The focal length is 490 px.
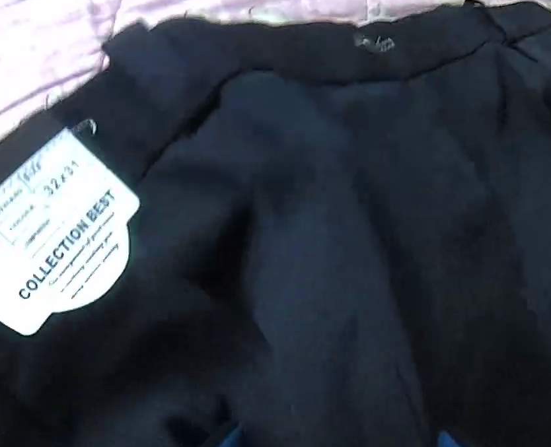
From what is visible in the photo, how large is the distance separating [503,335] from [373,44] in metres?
0.159

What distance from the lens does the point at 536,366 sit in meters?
0.214

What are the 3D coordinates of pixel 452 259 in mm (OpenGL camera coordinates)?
(80, -15, -210)

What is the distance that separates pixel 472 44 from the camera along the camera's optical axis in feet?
0.867

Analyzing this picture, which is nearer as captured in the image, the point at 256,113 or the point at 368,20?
the point at 256,113

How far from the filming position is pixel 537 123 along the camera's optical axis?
265mm

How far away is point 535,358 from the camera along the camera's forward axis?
0.216m

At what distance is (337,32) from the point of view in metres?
0.223

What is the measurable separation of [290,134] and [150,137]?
5.4 centimetres

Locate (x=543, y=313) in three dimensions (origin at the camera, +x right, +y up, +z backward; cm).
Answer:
(14.1, -4.4, -22.7)

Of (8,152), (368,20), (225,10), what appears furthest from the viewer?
(368,20)

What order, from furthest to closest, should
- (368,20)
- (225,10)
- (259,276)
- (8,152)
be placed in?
(368,20)
(225,10)
(259,276)
(8,152)

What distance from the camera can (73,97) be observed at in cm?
15.8

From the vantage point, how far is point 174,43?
0.592 ft

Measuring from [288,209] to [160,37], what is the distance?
0.280 feet

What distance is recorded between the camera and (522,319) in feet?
0.720

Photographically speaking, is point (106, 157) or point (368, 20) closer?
point (106, 157)

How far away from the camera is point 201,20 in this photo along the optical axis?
0.624ft

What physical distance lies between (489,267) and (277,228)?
0.374 feet

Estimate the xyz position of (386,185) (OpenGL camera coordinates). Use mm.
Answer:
(47, 17, -204)

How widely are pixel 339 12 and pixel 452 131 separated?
0.088 m

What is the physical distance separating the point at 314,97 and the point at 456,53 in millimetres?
112

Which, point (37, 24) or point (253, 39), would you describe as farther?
point (253, 39)
